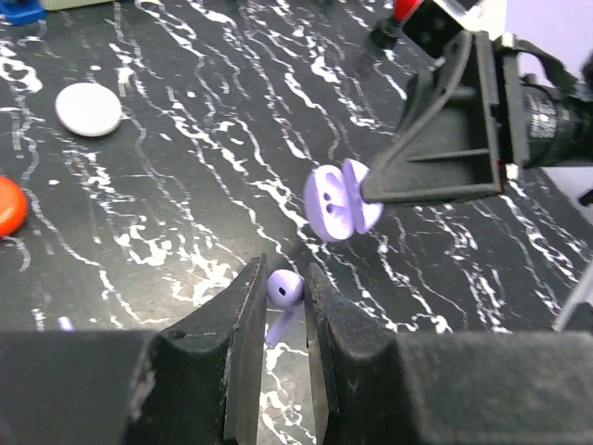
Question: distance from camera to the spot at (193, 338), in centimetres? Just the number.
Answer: 7.2

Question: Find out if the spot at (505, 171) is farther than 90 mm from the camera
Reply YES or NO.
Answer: YES.

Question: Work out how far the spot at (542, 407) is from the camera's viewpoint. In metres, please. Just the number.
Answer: 0.030

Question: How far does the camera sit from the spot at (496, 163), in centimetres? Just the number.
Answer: 21.2

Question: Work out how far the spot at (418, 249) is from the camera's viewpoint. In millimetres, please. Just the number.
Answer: 401

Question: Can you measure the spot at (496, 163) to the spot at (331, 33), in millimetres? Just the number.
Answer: 354

